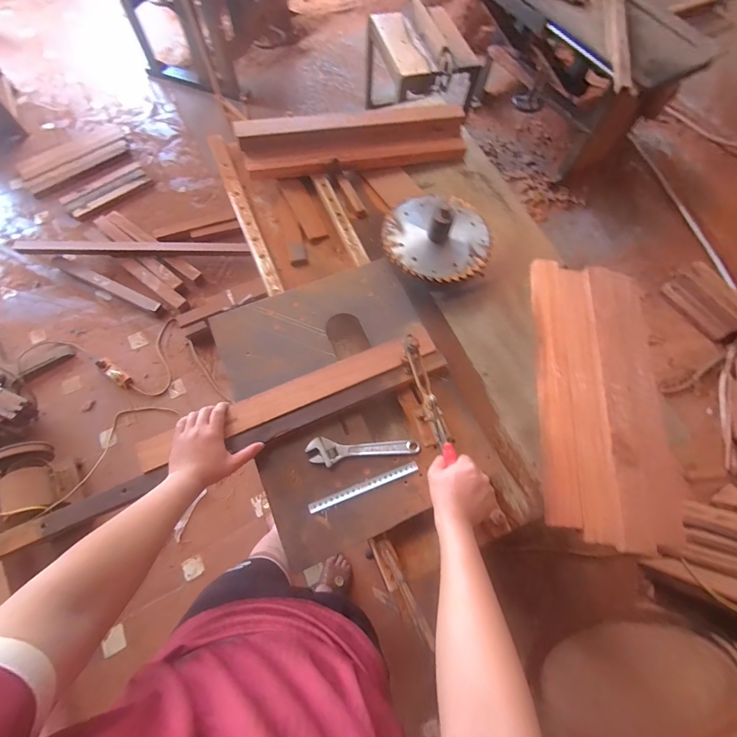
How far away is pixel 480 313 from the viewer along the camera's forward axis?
849 mm

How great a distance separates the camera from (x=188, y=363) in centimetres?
166.1

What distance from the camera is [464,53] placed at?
5.887 feet

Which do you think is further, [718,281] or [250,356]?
[718,281]

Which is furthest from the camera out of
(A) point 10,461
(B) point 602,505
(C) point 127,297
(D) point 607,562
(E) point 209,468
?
(C) point 127,297

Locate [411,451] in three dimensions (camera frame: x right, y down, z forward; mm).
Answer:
(77, 149, 664)

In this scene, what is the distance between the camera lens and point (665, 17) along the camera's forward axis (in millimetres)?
1383

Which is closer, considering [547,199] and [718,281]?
[718,281]

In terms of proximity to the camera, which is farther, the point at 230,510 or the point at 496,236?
the point at 230,510

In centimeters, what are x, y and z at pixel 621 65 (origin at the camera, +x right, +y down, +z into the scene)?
(84.9, -101.6, 123.6)

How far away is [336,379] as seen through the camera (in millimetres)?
681

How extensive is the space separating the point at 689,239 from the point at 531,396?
220.6cm

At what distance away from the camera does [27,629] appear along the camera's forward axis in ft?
1.063

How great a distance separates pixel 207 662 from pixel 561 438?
2.174ft

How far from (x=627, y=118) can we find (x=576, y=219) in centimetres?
51.3

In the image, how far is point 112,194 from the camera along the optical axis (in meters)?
1.975

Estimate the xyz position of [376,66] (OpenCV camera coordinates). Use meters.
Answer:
(0.049, -1.870, 2.280)

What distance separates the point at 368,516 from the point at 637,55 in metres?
1.761

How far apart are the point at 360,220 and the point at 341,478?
623 millimetres

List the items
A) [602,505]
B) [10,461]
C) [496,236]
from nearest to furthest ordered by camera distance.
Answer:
1. [602,505]
2. [496,236]
3. [10,461]

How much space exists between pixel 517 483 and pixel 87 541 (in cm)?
67.2

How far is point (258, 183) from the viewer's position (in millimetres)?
927

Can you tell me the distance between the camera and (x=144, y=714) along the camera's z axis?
315mm
